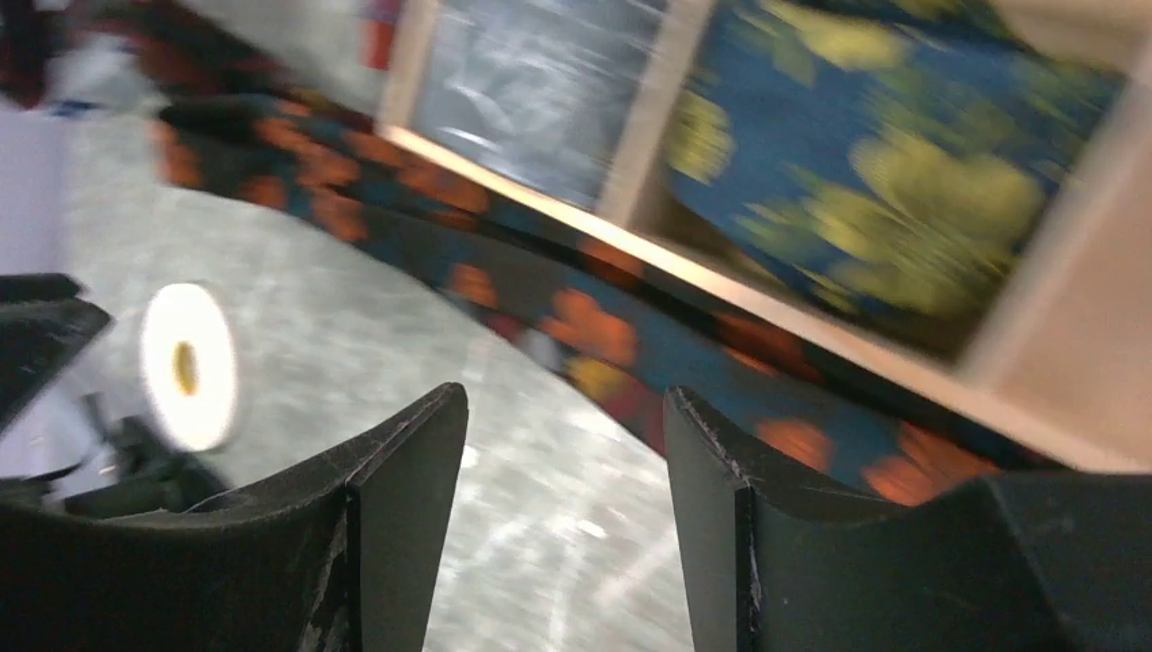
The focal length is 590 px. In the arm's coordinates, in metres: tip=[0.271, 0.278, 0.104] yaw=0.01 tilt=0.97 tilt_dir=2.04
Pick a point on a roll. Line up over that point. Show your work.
Roll: at (189, 360)
Where the gripper would land: (680, 369)
Offset right in the image ≈ -0.382 m
Offset up in the image ≈ -0.020 m
Image right, in the arm's axes = (cos(yaw), sin(yaw)) = (cos(0.01), sin(0.01)) = (1.000, 0.010)
Image up, in the arm's axes = (-sin(yaw), cos(yaw)) = (-0.010, 1.000)
Move = offset right · image right + offset up · image up = -0.382 · (1.000, 0.010) + (-0.020) · (-0.010, 1.000) = (-0.382, -0.024) m
Target = tip + move = (0.271, 0.278) + (-0.382, -0.024) = (-0.111, 0.254) m
Length of the move = √((-0.382)² + (-0.024)²) = 0.383 m
Lined up before the move (within 0.02 m)? 0.383 ≥ 0.02, so no
